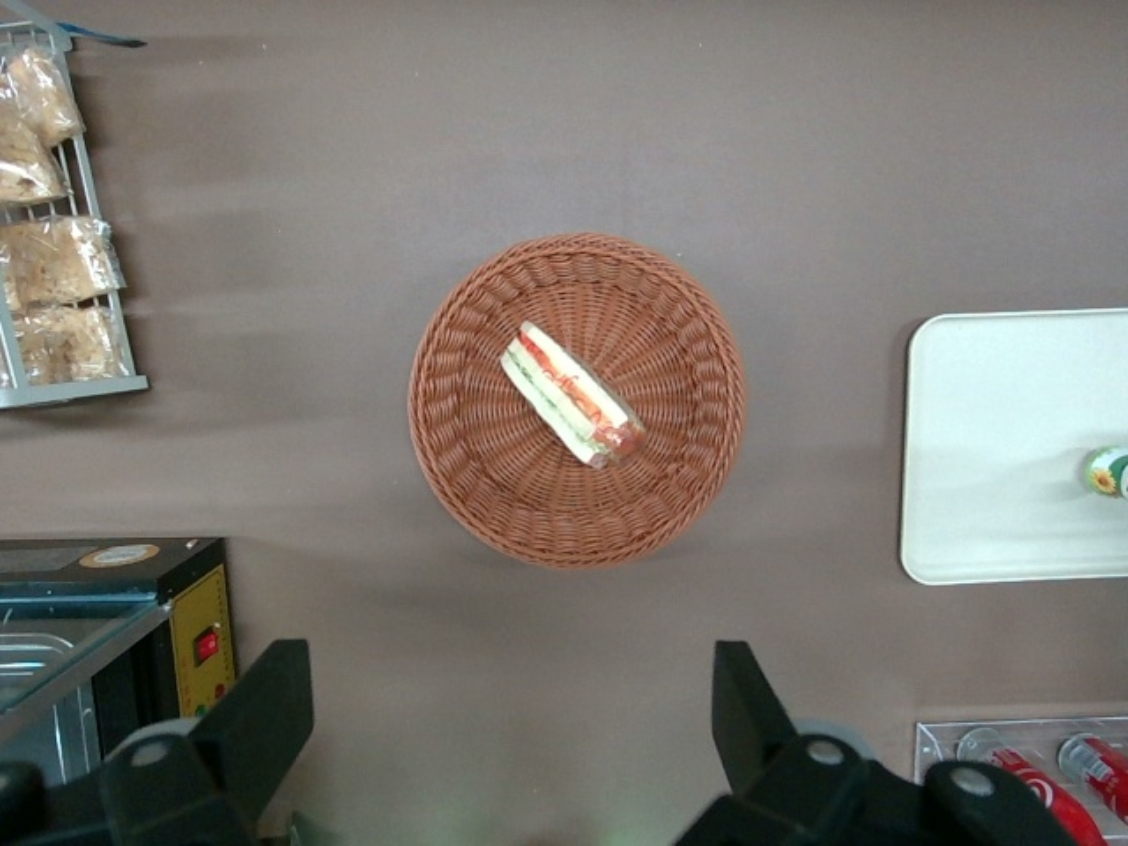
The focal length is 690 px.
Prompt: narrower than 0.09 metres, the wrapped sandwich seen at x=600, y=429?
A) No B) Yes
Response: B)

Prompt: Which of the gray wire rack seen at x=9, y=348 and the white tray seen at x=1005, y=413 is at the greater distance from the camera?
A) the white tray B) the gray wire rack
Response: A)

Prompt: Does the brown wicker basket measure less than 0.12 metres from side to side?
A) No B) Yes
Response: A)

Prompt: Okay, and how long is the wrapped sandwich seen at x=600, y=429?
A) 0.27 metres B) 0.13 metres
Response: B)

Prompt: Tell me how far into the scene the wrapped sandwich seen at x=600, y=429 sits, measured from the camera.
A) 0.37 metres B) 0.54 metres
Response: B)

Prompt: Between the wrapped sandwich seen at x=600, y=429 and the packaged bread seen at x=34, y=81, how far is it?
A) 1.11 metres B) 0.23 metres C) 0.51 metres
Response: C)

